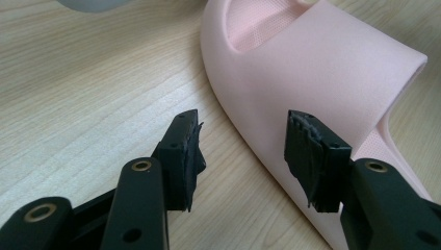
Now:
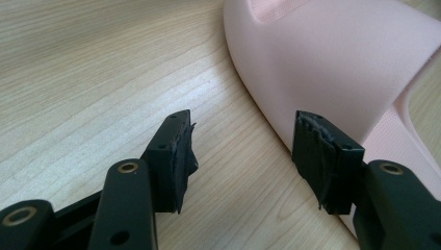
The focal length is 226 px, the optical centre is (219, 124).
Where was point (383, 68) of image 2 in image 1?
[357, 100]
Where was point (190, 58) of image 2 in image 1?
[169, 87]
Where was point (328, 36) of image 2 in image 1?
[303, 66]
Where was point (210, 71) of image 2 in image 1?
[190, 99]
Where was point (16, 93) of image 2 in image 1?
out of view
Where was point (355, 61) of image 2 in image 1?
[330, 93]
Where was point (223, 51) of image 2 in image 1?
[202, 77]
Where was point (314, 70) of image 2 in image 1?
[291, 101]
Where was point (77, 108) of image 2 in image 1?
[51, 151]
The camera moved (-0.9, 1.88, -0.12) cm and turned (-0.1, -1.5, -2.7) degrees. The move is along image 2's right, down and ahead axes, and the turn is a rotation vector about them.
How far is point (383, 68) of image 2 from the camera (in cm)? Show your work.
Match in image 1: (357, 100)
Lens distortion: small
With the camera's turn undone = (357, 100) rotated by (0.1, 1.5, 2.7) degrees = (366, 106)
Disparity in y = 106 - 68 = 38 px
Pixels from centre = 106 - 124 = -18 px
Depth = (focal length * move down - pixels from centre * move ahead) / disparity = (226 * 1.88 - (-18) * (-0.12)) / 38 = (424.88 - 2.16) / 38 = 422.72 / 38 = 11.1 cm
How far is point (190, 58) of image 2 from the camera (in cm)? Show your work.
Match in image 1: (169, 87)
Lens distortion: small
With the camera's turn undone = (169, 87) rotated by (0.1, 1.5, 2.7) degrees = (177, 85)
Disparity in y = 85 - 58 = 27 px
Pixels from centre = 85 - 124 = -39 px
Depth = (focal length * move down - pixels from centre * move ahead) / disparity = (226 * 1.88 - (-39) * (-0.12)) / 27 = (424.88 - 4.68) / 27 = 420.2 / 27 = 15.6 cm
